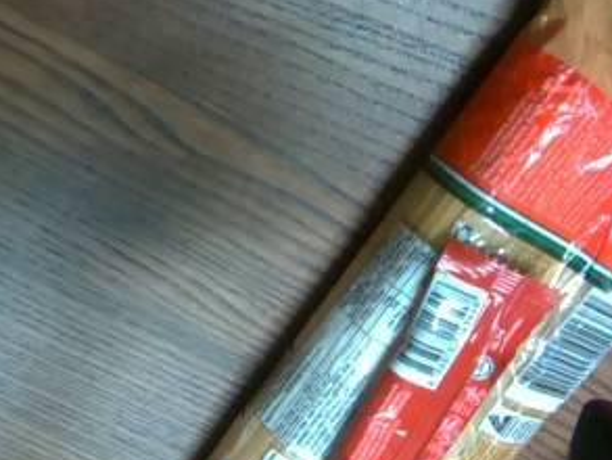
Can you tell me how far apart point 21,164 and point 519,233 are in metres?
0.150

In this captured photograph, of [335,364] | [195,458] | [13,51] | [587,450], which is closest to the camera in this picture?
[587,450]

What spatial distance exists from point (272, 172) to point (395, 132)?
4.1cm

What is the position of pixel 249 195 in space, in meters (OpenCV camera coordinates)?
(-0.019, -0.011, 0.221)

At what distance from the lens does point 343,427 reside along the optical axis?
21.7 cm

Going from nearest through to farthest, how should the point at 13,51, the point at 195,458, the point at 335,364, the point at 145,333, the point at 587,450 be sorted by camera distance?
1. the point at 587,450
2. the point at 13,51
3. the point at 335,364
4. the point at 145,333
5. the point at 195,458

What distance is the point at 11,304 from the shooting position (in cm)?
22.4

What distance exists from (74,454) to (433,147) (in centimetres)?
17.2

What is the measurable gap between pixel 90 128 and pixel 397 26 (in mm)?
99

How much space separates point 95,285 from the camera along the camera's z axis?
22.6cm

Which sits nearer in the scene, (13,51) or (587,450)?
(587,450)

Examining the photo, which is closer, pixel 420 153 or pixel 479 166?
pixel 479 166

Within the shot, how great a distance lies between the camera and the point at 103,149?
20.8 centimetres

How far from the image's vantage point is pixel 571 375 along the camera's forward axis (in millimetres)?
228

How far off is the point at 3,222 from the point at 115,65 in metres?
0.065

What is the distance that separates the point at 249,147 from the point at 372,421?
9.2 centimetres

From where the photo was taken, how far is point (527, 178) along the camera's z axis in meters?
0.194

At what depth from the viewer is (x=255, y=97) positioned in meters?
0.209

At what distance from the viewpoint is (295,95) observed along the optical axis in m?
0.211

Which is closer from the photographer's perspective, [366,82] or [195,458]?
[366,82]

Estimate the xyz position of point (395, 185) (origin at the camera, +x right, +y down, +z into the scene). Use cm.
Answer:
(2.8, -1.5, 22.7)

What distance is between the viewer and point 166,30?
19.7cm

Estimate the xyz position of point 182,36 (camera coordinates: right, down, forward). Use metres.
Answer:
(-0.037, -0.058, 0.199)
